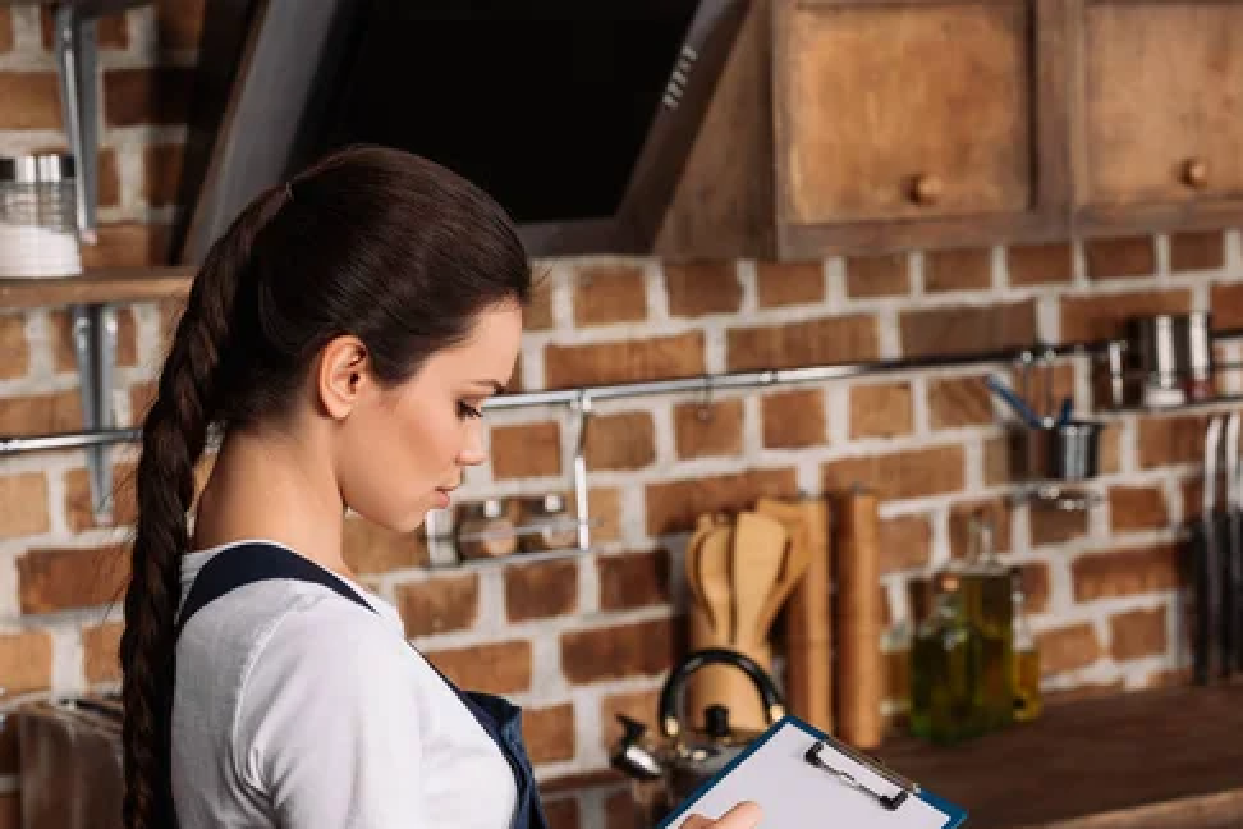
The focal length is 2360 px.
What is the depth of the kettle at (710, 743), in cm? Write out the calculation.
Edge pixels: (626, 776), (761, 664)
Real span ~ 20.7 cm
Apparent span = sqrt((761 - 626)**2 + (776 - 664)**2) = 175 px
Distance = focal length * real span / apparent span = 2360 * 20.7 / 175 = 279.2 cm
